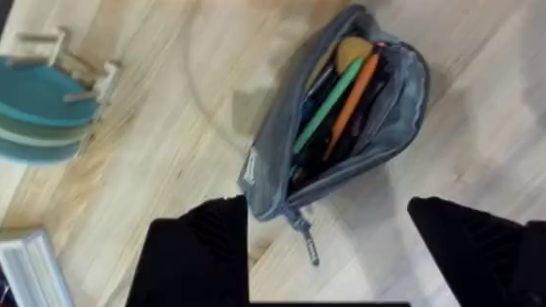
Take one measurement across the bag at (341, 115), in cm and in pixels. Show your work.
Physical span: about 21.7 cm
Edges: (261, 220), (399, 40)
Span in the image = sqrt((399 - 261)^2 + (220 - 40)^2) = 227 px
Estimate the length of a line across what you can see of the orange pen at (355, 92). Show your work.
Physical span: about 11.2 cm
Edges: (323, 158), (376, 52)
Span in the image = sqrt((376 - 323)^2 + (158 - 52)^2) = 119 px
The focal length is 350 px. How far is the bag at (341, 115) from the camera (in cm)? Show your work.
Depth = focal length * physical span / span in the image = 350 * 21.7 / 227 = 33.5 cm
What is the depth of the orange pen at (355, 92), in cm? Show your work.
Depth = focal length * physical span / span in the image = 350 * 11.2 / 119 = 32.9 cm
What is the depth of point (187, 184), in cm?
44.3
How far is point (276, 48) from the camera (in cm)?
38.1
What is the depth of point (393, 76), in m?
0.342
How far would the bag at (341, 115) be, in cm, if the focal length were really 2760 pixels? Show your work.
Depth = focal length * physical span / span in the image = 2760 * 21.7 / 227 = 263.8 cm
